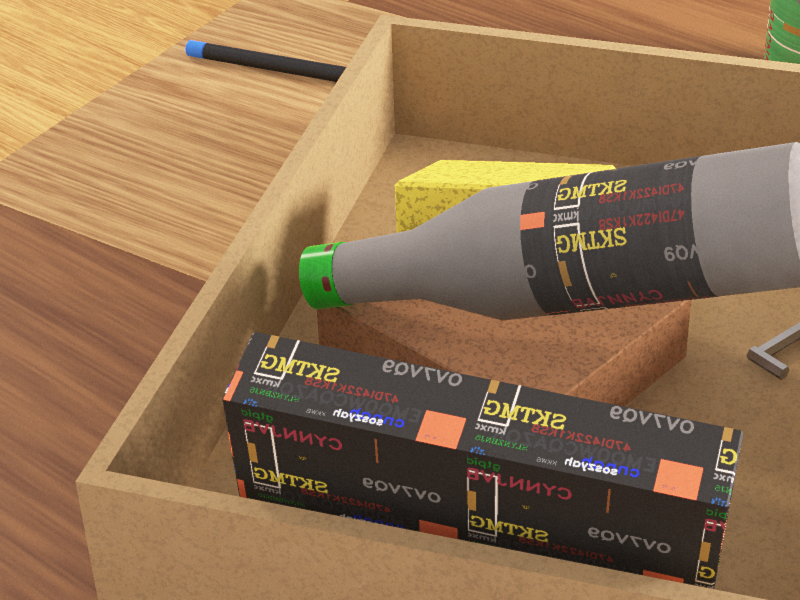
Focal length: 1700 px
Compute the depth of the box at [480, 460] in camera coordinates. Its depth is about 60.9 cm.
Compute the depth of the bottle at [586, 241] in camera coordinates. Its depth is about 71.1 cm.
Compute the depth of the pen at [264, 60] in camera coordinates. Its depth is about 106.3 cm.
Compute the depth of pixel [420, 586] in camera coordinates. Its depth is about 63.7 cm.
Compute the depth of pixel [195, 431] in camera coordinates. Its depth is about 75.4 cm.
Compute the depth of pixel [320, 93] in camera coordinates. Its depth is about 104.4 cm.
